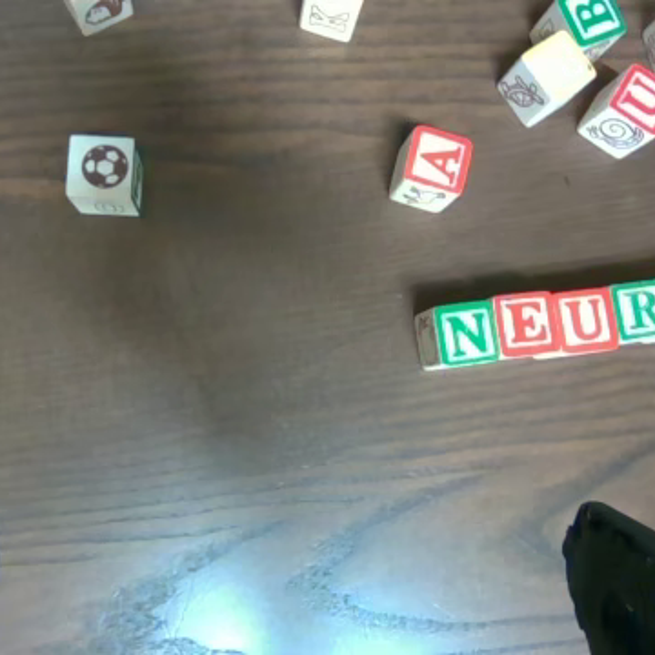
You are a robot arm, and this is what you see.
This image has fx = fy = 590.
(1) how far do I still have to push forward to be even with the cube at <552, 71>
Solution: About 25.4 centimeters.
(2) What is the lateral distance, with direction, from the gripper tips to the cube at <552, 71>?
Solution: Right: 14.1 centimeters.
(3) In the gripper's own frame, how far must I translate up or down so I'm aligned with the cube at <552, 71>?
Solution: Up: 5.8 centimeters.
